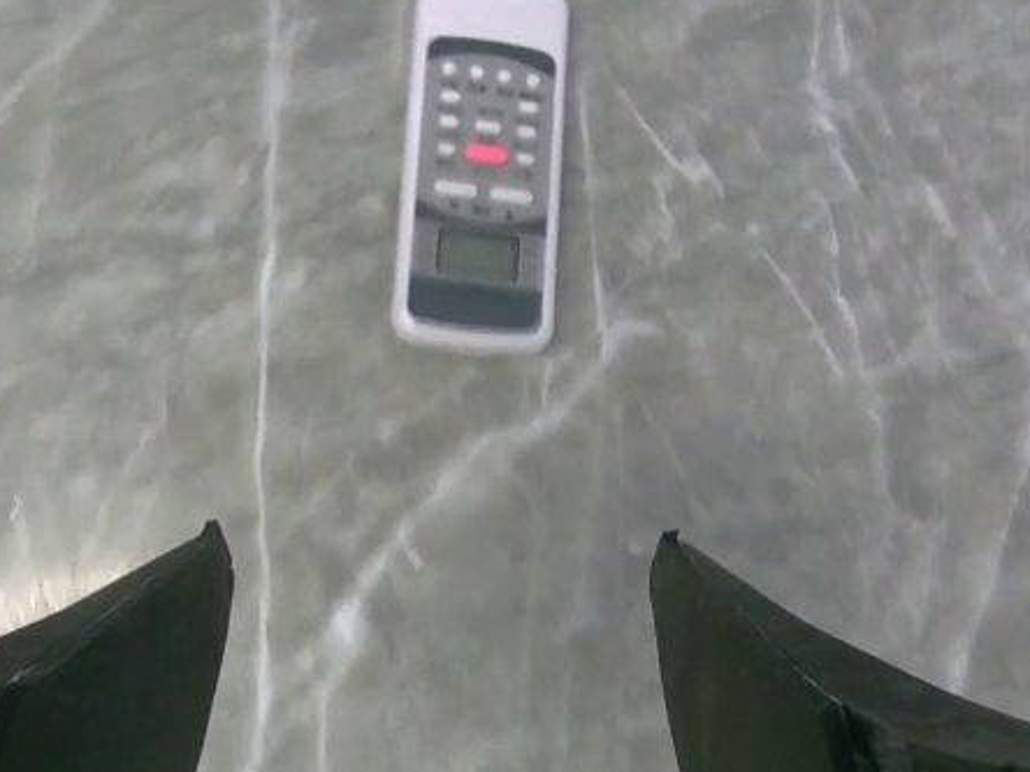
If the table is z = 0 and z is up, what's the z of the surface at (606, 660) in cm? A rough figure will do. It's 0 centimeters up.
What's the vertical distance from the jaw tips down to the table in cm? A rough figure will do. The drop is 16 centimeters.
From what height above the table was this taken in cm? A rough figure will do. The camera is at 31 centimeters.
